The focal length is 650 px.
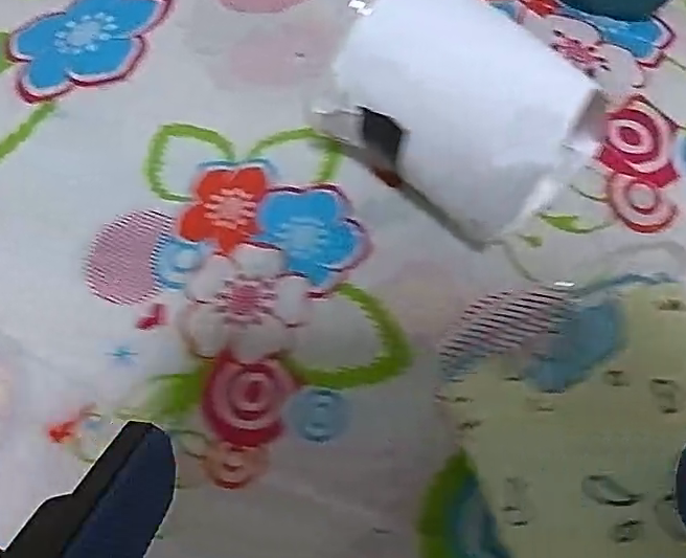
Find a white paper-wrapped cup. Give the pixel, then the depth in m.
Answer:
[467, 107], 0.179 m

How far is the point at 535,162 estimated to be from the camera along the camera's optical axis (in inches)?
6.83

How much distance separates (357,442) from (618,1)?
0.850 feet

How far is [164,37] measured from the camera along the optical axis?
0.923 feet

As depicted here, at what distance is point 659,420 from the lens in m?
0.178

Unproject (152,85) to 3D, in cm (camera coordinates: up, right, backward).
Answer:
(8.2, -8.5, -26.3)

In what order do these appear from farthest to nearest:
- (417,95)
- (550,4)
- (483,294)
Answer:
(550,4), (483,294), (417,95)

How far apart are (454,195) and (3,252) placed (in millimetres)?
162

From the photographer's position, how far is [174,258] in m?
0.214

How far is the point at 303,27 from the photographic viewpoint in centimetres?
28.5

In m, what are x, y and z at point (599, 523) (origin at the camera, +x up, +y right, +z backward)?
(-0.070, 0.070, -0.161)

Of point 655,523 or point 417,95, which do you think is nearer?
point 655,523

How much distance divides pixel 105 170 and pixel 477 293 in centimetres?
14.8

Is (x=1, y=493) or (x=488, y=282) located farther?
(x=488, y=282)

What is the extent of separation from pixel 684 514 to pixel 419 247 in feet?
0.435

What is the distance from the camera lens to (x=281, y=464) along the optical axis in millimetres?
177

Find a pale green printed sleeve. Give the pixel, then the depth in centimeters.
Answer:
(582, 442), 17.6 centimeters

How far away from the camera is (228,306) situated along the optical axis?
0.670 ft

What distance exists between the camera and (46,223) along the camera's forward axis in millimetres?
222
